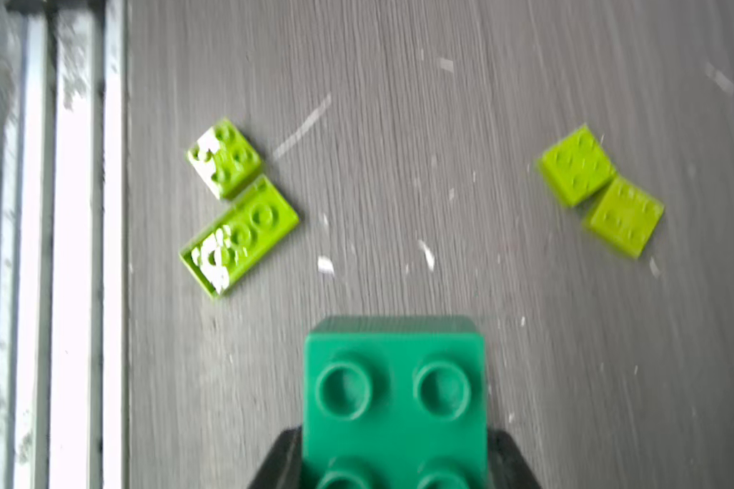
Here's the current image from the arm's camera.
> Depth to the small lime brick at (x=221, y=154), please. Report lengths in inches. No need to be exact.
Approximately 11 in.
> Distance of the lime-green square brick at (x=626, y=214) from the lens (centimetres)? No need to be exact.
Approximately 27 cm.
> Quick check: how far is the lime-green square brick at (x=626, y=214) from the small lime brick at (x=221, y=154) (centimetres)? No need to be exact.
Approximately 23 cm.
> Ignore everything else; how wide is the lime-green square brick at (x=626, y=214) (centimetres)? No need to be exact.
Approximately 3 cm.
